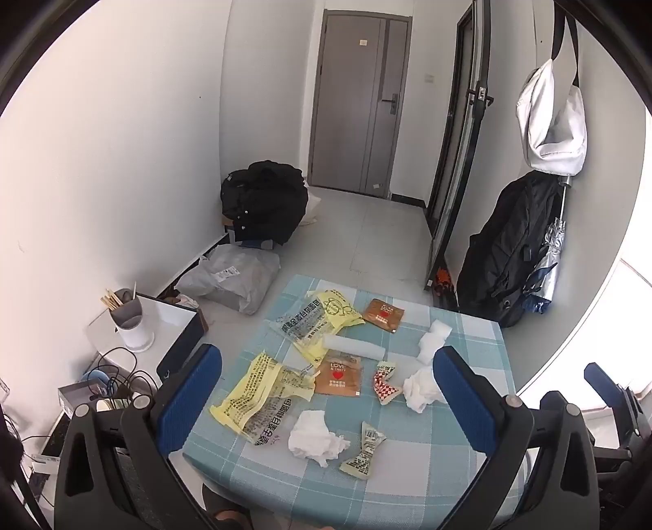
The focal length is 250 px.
If the yellow snack wrapper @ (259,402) were moved slightly leftward in the frame, would it get farther from the brown packet @ (381,313) in the image?

yes

Split the photo with one vertical cut so the brown packet @ (381,313) and the yellow snack wrapper land in different parts: is the brown packet @ (381,313) in the left or right part?

right

If pixel size alone were used to judge real size, would that method overestimate or underestimate the brown packet @ (381,313) relative to the yellow snack wrapper?

underestimate

